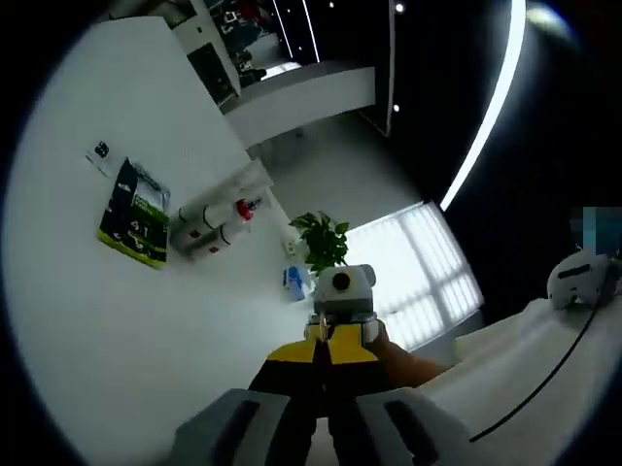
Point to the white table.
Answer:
(118, 320)

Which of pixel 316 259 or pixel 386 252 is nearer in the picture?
pixel 316 259

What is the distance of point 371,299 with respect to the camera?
251 mm

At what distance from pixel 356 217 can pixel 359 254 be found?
506mm

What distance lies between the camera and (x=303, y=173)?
9.965ft

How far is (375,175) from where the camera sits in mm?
2895

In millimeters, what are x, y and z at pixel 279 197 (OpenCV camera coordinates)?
(-607, -727, 2959)

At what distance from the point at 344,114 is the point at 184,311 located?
422.3cm

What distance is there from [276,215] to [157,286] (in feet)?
3.56

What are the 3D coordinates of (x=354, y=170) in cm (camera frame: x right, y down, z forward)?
(51.9, -116.1, 295.8)

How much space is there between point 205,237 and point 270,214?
84.1 centimetres

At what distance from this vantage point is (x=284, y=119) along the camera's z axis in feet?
7.87

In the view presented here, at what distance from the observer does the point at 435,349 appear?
2082 millimetres

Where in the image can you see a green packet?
[133, 214]

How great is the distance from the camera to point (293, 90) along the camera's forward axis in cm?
203.4

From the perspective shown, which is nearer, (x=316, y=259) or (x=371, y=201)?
(x=316, y=259)

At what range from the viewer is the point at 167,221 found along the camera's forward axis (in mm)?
257

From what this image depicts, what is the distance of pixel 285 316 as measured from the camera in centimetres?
66.9

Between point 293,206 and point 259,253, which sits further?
point 293,206
